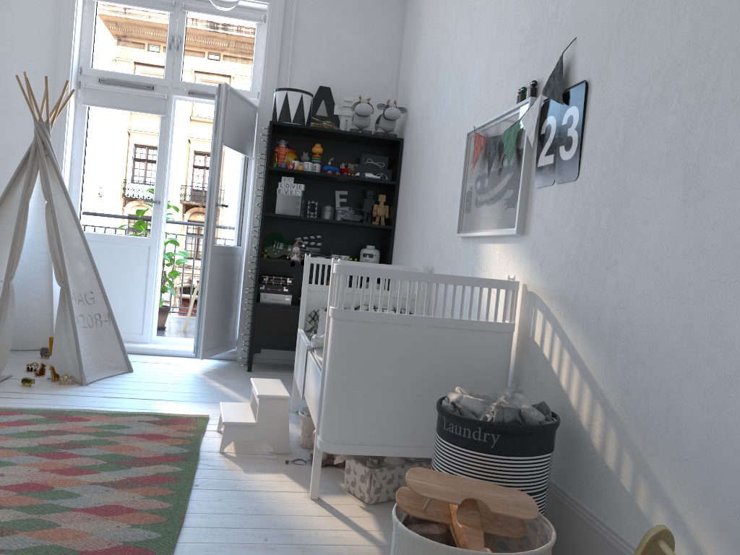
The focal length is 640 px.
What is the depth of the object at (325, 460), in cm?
258.9
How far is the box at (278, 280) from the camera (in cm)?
448.5
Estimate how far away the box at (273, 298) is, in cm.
448.8
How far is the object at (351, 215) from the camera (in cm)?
451.1
